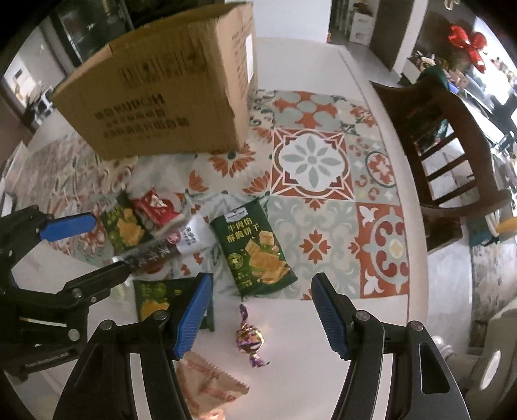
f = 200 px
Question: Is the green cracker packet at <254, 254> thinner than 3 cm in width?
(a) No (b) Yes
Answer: (a)

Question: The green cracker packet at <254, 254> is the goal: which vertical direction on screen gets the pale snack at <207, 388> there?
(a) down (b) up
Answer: (b)

